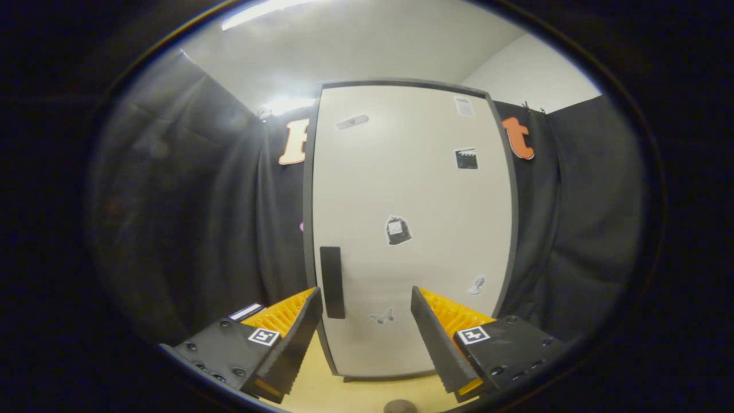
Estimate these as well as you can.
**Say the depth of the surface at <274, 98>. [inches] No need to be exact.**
75

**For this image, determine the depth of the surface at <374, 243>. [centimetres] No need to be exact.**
29

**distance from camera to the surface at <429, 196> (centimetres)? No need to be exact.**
29

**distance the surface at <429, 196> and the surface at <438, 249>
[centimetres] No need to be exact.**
10

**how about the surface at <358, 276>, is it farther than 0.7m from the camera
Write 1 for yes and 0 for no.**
0

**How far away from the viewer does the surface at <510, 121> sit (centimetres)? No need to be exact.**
66

